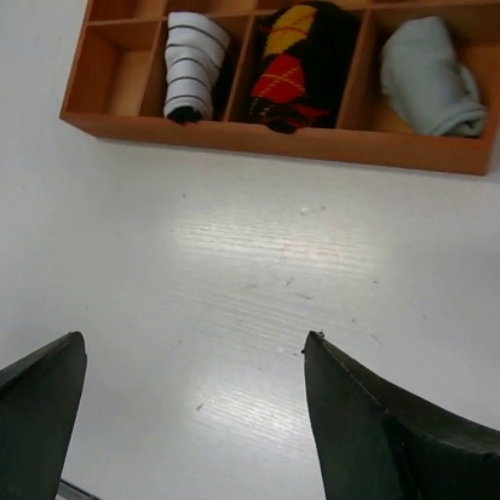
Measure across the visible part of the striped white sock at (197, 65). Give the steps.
Actual size ~ 4.3 cm
Edges: (166, 63), (220, 68)
Size in pixels = sqrt((220 - 166)**2 + (68 - 63)**2) = 54 px
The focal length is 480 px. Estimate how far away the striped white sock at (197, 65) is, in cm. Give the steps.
Depth = focal length * actual size / size in pixels = 480 * 4.3 / 54 = 38.2 cm
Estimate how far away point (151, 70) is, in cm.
38.8
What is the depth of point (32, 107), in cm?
51.6
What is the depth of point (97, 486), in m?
0.431
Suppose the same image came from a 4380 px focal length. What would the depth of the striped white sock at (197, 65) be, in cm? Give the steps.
Depth = focal length * actual size / size in pixels = 4380 * 4.3 / 54 = 348.8 cm
